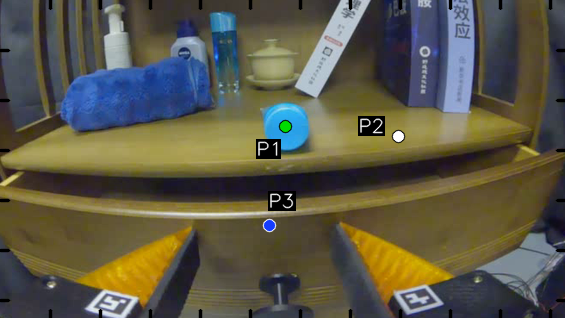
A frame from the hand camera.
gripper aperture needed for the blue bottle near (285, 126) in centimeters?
3.0 centimeters

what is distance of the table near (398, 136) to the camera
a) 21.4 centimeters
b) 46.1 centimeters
a) 21.4 centimeters

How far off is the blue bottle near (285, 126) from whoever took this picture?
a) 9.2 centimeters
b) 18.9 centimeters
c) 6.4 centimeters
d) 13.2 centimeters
b) 18.9 centimeters

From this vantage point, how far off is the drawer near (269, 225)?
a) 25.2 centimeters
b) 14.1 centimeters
b) 14.1 centimeters

